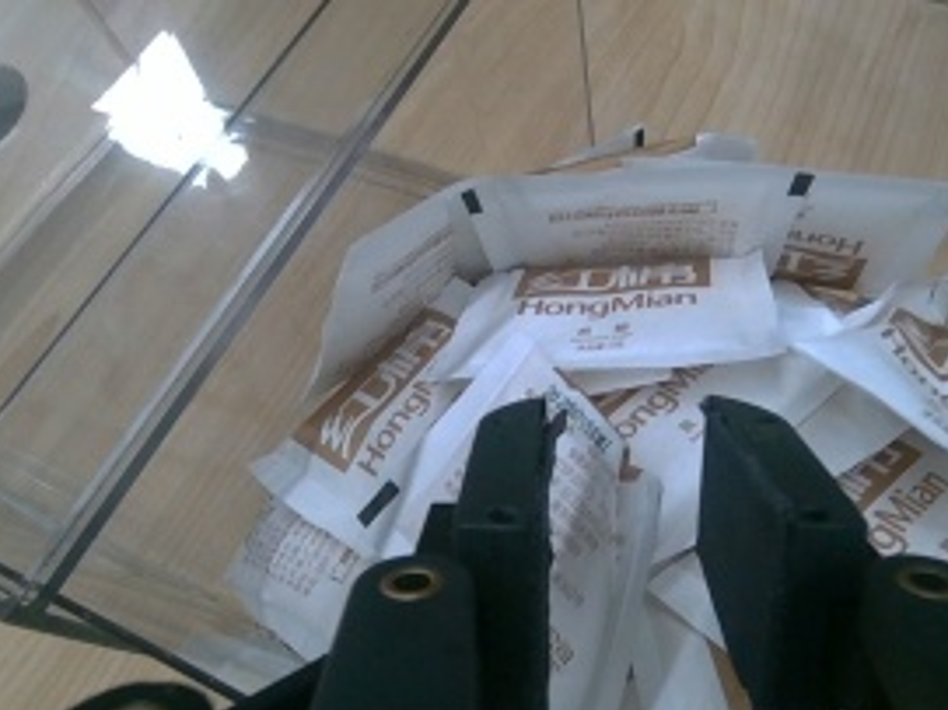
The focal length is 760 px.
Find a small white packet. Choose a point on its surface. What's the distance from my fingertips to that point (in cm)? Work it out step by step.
Where the fingertips would meet: at (618, 463), depth ≈ 11.2 cm
Small white packet: at (676, 313), depth ≈ 15.1 cm
Forward = object depth - fingertip depth = 15.1 - 11.2 = 3.9 cm
Right of the fingertips ≈ 1.5 cm
Down from the fingertips ≈ -2.8 cm
Distance = √(forward² + right² + down²) = √(3.9² + 1.5² + (-2.8)²) = 5.0 cm
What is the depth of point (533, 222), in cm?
16.1
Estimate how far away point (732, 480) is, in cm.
9.2
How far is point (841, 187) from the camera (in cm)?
14.6
